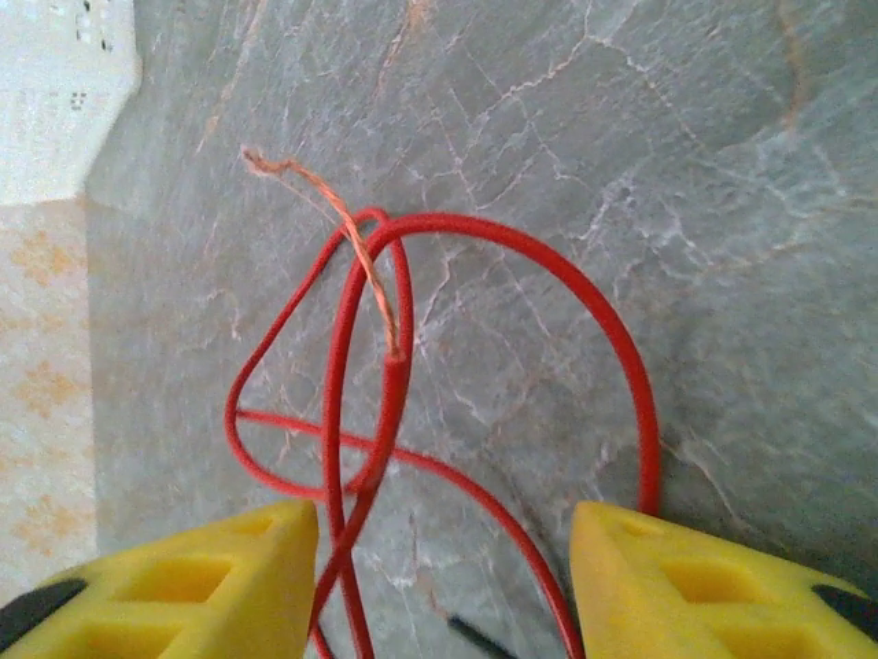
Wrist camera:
### what move, relative to the hand itself, reaches the white basket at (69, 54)
Options: left 22.9 cm, down 7.9 cm and forward 29.5 cm | right 22.9 cm, down 7.9 cm and forward 29.5 cm | left 22.9 cm, up 7.9 cm and forward 29.5 cm | right 22.9 cm, up 7.9 cm and forward 29.5 cm
left 22.9 cm, up 7.9 cm and forward 29.5 cm

